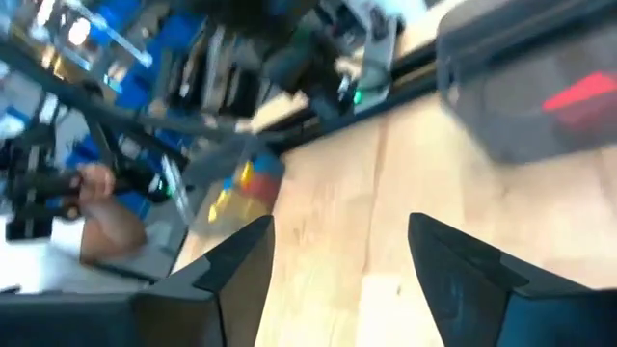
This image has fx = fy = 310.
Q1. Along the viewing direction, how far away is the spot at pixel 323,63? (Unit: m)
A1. 0.377

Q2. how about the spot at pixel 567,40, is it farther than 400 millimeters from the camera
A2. No.

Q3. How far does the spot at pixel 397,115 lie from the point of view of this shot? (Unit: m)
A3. 0.384

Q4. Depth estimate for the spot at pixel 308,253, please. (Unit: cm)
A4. 35.8

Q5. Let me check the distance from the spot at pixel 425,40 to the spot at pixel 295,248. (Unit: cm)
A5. 32.5

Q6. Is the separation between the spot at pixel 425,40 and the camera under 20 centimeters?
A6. No.

